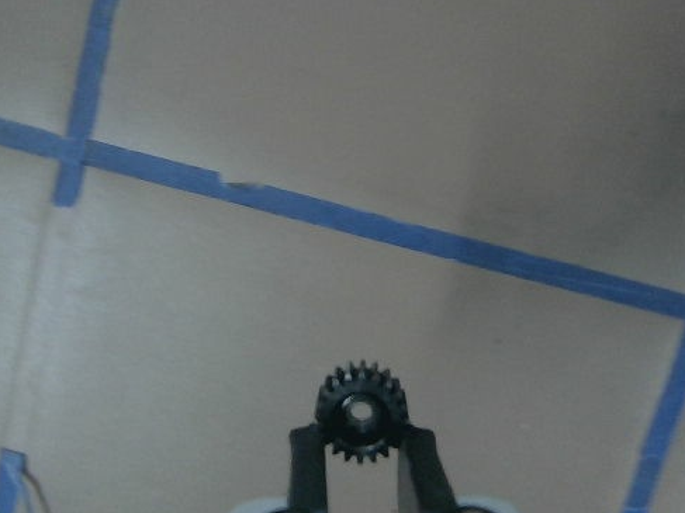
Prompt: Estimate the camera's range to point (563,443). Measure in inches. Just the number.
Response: 10.5

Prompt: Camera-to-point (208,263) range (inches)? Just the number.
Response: 9.8

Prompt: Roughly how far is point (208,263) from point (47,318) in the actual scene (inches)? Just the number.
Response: 2.6

